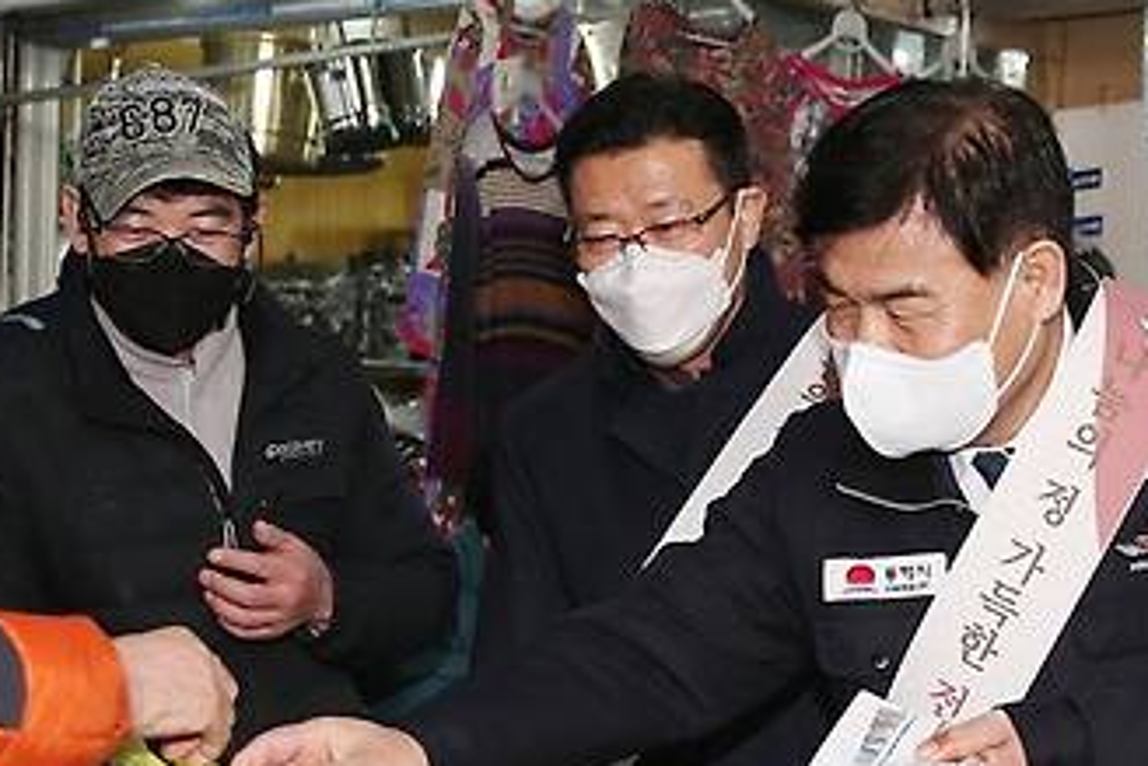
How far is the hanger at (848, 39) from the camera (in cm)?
597.7
